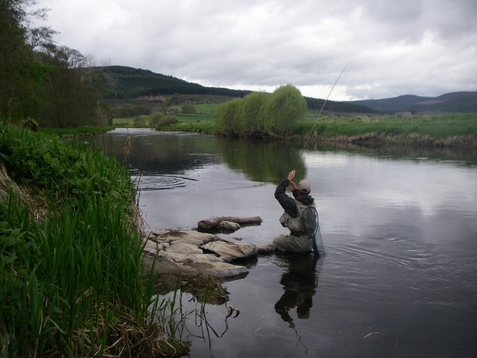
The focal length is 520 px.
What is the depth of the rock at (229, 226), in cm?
847.3
